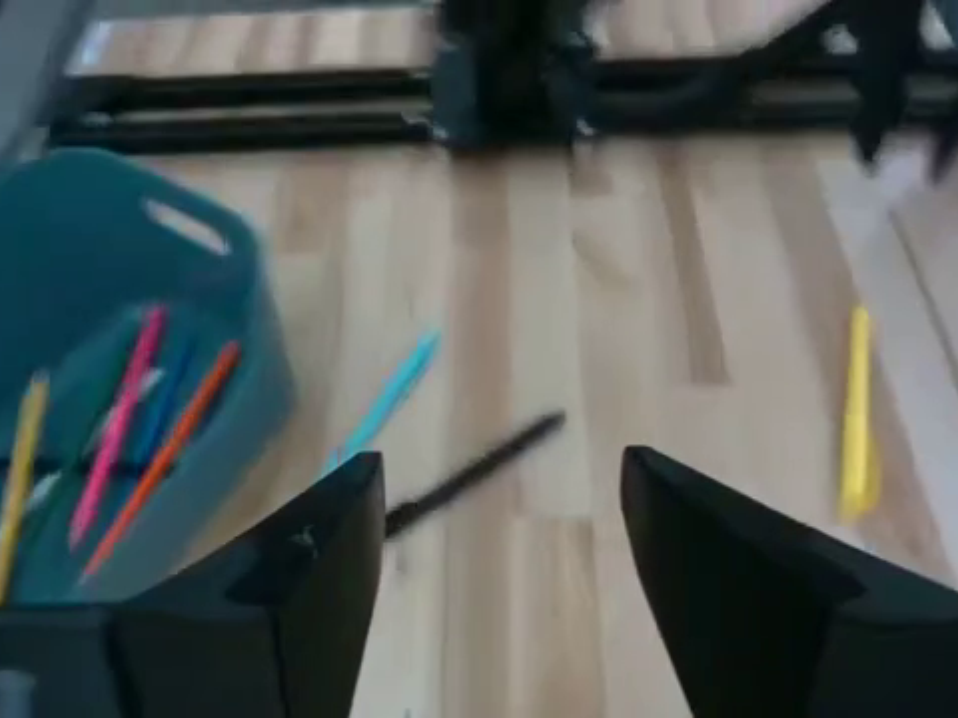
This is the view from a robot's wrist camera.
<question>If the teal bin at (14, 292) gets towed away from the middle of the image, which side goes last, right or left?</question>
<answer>right</answer>
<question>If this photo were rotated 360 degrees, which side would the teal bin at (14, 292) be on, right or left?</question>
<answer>left</answer>
